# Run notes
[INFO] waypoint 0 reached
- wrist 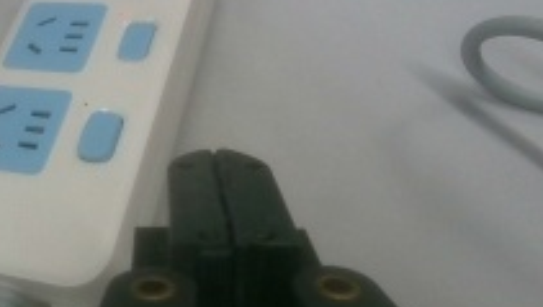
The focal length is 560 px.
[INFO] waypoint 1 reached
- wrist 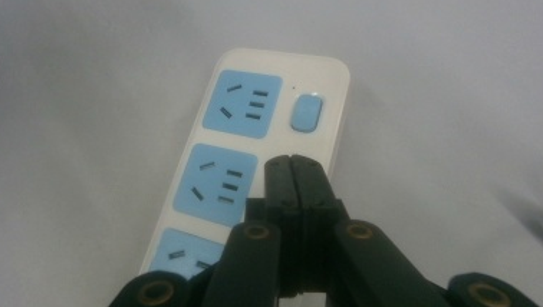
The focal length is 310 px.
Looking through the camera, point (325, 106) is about 146 mm away.
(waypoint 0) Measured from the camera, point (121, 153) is 174 mm away.
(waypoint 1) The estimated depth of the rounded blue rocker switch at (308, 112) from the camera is 146 mm.
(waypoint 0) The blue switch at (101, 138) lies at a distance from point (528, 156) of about 167 mm.
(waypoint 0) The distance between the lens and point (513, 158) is 239 mm.
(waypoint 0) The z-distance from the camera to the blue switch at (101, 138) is 175 mm.
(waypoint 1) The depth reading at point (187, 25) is 205 mm.
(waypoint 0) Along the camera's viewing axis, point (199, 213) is 87 mm out.
